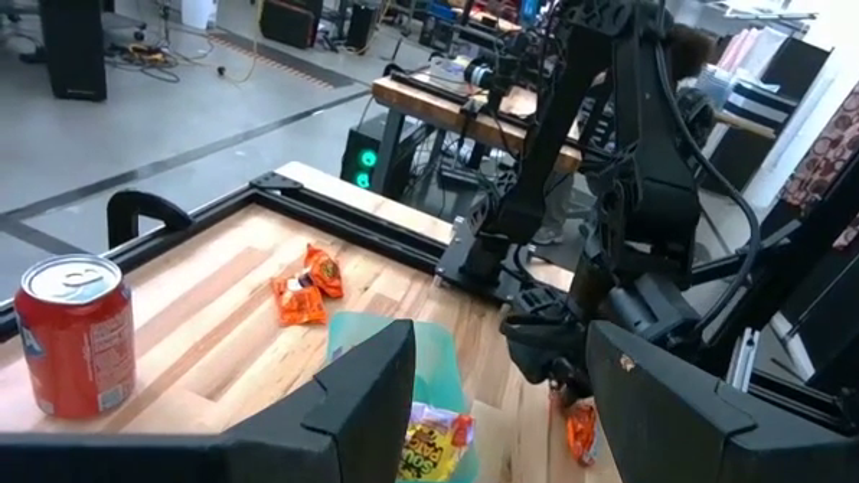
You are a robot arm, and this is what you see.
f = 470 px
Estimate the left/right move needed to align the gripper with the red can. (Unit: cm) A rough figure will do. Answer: It's 28 centimeters left.
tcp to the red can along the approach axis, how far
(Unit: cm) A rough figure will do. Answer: It's 19 centimeters.
